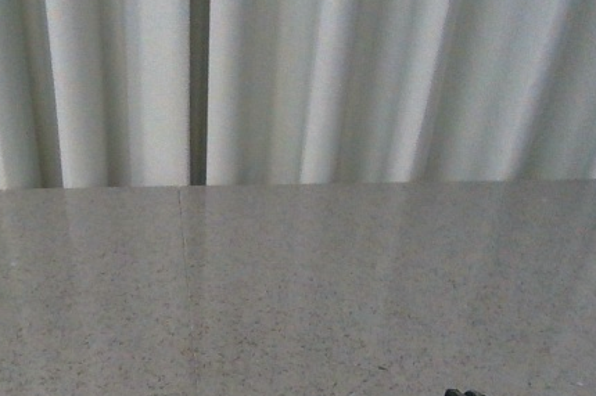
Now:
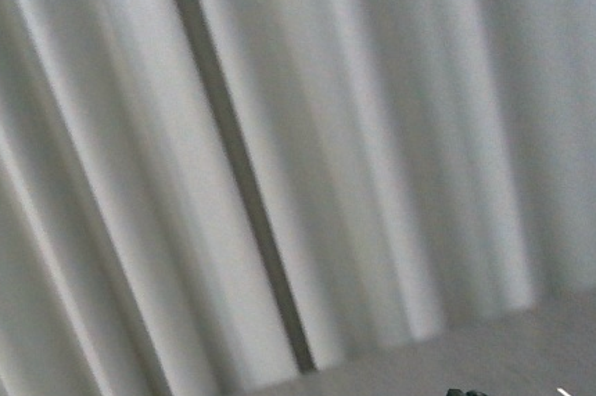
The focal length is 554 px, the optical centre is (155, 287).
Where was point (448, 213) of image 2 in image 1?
[371, 70]
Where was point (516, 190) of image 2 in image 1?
[436, 66]
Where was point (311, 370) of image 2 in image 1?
[200, 184]
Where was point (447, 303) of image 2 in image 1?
[339, 158]
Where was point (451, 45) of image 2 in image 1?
out of view
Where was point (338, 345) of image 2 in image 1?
[232, 167]
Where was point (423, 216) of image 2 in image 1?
[349, 63]
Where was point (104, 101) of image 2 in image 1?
out of view
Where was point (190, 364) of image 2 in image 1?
[87, 146]
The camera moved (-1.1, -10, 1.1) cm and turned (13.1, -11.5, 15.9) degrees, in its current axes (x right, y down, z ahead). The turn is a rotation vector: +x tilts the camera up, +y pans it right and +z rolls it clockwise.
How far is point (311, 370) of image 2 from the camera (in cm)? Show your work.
In image 1: (200, 184)
Lens distortion: small
Corrected for the turn = (200, 184) rotated by (-13.1, 11.5, -15.9) degrees = (299, 285)
Disparity in y = 285 − 370 = -85 px
Pixels from centre = 285 − 287 = -2 px
Depth = (focal length × move down − pixels from centre × move ahead) ÷ disparity = (554 × (-10) − (-2) × 1.1) ÷ (-85) = (-5540 − (-2.2)) ÷ (-85) = -5537.8 ÷ (-85) = 65.2 cm
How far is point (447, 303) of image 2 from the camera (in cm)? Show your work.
In image 1: (339, 158)
Lens distortion: small
Corrected for the turn = (339, 158) rotated by (-13.1, 11.5, -15.9) degrees = (434, 217)
Disparity in y = 217 − 303 = -86 px
Pixels from centre = 217 − 287 = -70 px
Depth = (focal length × move down − pixels from centre × move ahead) ÷ disparity = (554 × (-10) − (-70) × 1.1) ÷ (-86) = (-5540 − (-77)) ÷ (-86) = -5463 ÷ (-86) = 63.5 cm
